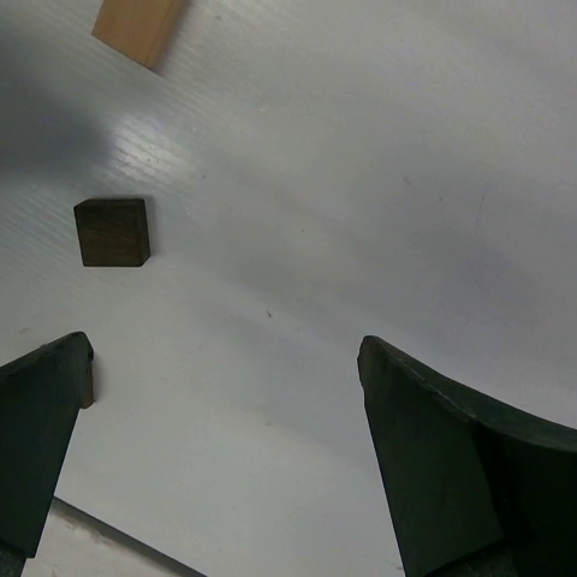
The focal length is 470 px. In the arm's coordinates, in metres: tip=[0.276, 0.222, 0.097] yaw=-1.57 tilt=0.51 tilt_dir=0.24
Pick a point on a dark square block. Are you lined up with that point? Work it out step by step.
Dark square block: pixel (113, 233)
Going straight down, the gripper lands at: (254, 256)
Offset right in the image ~ -0.064 m
Offset up in the image ~ 0.014 m
Image right, in the arm's axes = (cos(yaw), sin(yaw)) = (cos(-1.57), sin(-1.57)) = (0.001, -1.000)
Image up, in the arm's axes = (-sin(yaw), cos(yaw)) = (1.000, 0.001)
Move = offset right * image right + offset up * image up = -0.064 * (0.001, -1.000) + 0.014 * (1.000, 0.001) = (0.014, 0.064) m
Target = tip + move = (0.276, 0.222) + (0.014, 0.064) = (0.290, 0.286) m
Length of the move = sqrt(0.014**2 + 0.064**2) = 0.066 m
Lined up (within 0.02 m)? 0.066 >= 0.02, so no
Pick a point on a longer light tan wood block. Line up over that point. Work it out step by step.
Longer light tan wood block: pixel (137, 27)
Going straight down, the gripper lands at: (254, 256)
Offset right in the image ~ -0.045 m
Offset up in the image ~ 0.098 m
Image right, in the arm's axes = (cos(yaw), sin(yaw)) = (cos(-1.57), sin(-1.57)) = (0.001, -1.000)
Image up, in the arm's axes = (-sin(yaw), cos(yaw)) = (1.000, 0.001)
Move = offset right * image right + offset up * image up = -0.045 * (0.001, -1.000) + 0.098 * (1.000, 0.001) = (0.098, 0.045) m
Target = tip + move = (0.276, 0.222) + (0.098, 0.045) = (0.374, 0.267) m
Length of the move = sqrt(0.098**2 + 0.045**2) = 0.108 m
Lined up already (within 0.02 m)? 0.108 >= 0.02, so no
